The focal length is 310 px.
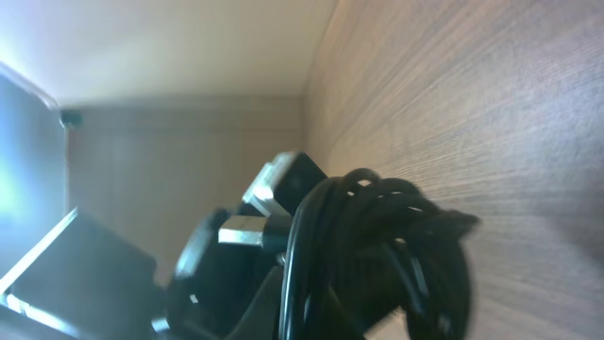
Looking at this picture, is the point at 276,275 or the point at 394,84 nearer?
the point at 276,275

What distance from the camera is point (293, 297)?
72 mm

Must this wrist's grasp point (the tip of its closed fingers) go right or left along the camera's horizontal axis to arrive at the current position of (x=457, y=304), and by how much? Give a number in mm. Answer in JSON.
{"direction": "right", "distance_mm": 61}

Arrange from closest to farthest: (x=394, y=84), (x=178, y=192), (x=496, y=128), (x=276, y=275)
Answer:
(x=276, y=275) < (x=496, y=128) < (x=394, y=84) < (x=178, y=192)

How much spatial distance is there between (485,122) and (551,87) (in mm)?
53

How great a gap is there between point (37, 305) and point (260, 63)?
73.3 centimetres

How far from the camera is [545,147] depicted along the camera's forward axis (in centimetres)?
18.1

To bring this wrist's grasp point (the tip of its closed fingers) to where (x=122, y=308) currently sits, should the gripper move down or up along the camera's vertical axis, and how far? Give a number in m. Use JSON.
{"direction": "down", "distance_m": 0.043}

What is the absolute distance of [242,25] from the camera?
64.7 centimetres

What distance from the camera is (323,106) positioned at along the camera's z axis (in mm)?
712

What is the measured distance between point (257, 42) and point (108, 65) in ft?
1.325

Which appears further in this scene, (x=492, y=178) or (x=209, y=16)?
(x=209, y=16)

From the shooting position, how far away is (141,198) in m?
0.945

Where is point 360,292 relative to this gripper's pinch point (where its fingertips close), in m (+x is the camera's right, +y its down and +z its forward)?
(0.023, 0.011, 0.019)

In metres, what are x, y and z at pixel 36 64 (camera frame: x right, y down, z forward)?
(-0.666, -0.265, 0.769)

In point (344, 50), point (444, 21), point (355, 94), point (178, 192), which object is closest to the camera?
point (444, 21)

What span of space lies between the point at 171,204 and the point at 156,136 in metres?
0.224

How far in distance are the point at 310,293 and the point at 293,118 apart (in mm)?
949

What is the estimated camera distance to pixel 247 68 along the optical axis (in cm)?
81.9

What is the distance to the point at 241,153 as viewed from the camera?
38.56 inches

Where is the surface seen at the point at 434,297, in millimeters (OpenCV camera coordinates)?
(52, 49, 116)

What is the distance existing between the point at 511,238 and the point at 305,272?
194 mm

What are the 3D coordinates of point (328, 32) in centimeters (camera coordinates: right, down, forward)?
(6.3, -28.6, 63.9)

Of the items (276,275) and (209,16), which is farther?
(209,16)

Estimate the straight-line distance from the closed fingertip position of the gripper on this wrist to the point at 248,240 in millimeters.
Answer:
64

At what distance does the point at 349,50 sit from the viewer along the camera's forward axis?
517 mm

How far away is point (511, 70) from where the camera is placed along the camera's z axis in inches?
7.93
